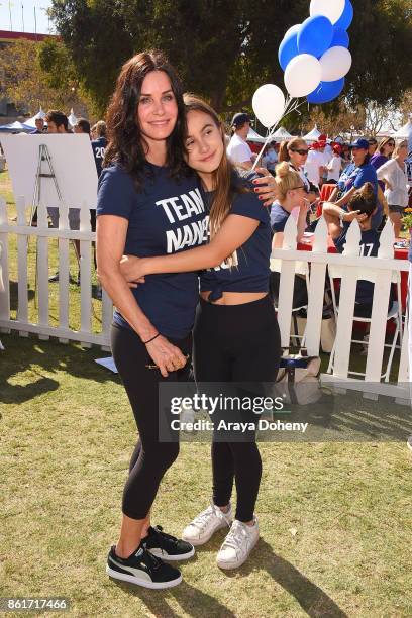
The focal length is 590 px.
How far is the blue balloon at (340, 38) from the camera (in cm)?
596.1
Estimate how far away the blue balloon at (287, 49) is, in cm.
601.6
